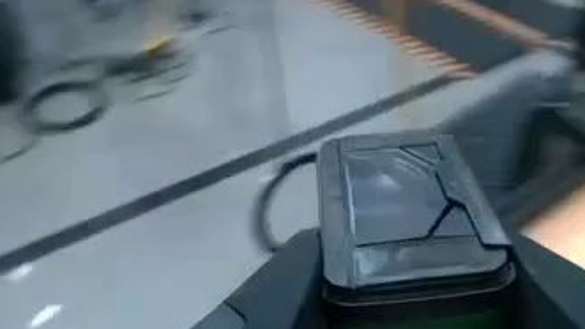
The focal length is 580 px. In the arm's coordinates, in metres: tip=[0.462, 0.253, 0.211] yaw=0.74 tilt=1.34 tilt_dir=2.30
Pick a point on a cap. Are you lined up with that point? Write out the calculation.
Cap: at (407, 213)
Going straight down, the gripper lands at: (400, 261)
Error right in the image: about -0.001 m
Error up in the image: about -0.004 m
Image right, in the arm's axes = (cos(yaw), sin(yaw)) = (cos(0.74), sin(0.74)) = (0.738, 0.674)
Image up, in the arm's axes = (-sin(yaw), cos(yaw)) = (-0.674, 0.738)
Move = error right * image right + error up * image up = -0.001 * (0.738, 0.674) + (-0.004) * (-0.674, 0.738) = (0.002, -0.004) m
New position = tip + move = (0.462, 0.253) + (0.002, -0.004) = (0.464, 0.249) m
Length of the move = sqrt(0.002^2 + (-0.004)^2) = 0.004 m
Lined up (within 0.02 m)? 0.004 < 0.02, so yes
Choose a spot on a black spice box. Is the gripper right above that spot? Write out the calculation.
Black spice box: at (414, 282)
Going straight down, the gripper lands at: (400, 261)
Error right in the image: about -0.001 m
Error up in the image: about -0.020 m
Image right, in the arm's axes = (cos(yaw), sin(yaw)) = (cos(0.74), sin(0.74)) = (0.738, 0.674)
Image up, in the arm's axes = (-sin(yaw), cos(yaw)) = (-0.674, 0.738)
Move = error right * image right + error up * image up = -0.001 * (0.738, 0.674) + (-0.020) * (-0.674, 0.738) = (0.013, -0.015) m
New position = tip + move = (0.462, 0.253) + (0.013, -0.015) = (0.475, 0.238) m
Length of the move = sqrt(0.013^2 + (-0.015)^2) = 0.01985 m
Lined up (within 0.02 m)? 0.01985 < 0.02, so yes
